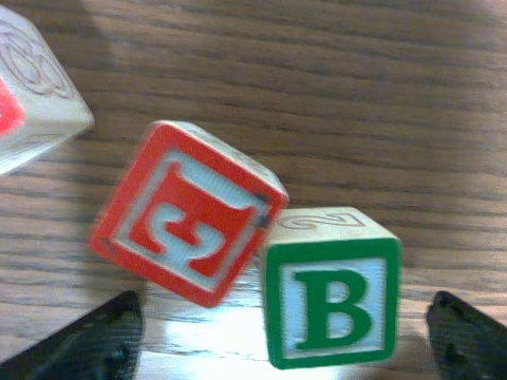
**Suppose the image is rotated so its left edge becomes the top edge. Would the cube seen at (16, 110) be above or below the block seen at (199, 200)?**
Above.

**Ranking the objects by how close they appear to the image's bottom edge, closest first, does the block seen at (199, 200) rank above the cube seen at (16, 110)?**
Yes.

